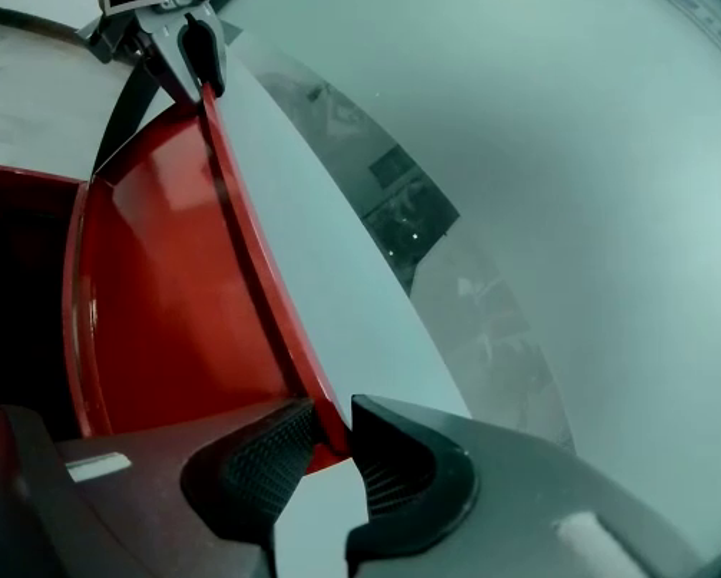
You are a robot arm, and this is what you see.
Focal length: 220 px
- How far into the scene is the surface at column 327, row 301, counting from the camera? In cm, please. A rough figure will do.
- 13 centimeters
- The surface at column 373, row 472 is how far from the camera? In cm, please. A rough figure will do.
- 8 centimeters
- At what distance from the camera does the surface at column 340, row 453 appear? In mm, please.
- 94 millimeters
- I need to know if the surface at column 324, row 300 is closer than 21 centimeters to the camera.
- Yes
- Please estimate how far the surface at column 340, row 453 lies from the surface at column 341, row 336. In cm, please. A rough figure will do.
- 6 centimeters
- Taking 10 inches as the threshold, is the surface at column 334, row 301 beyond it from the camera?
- No
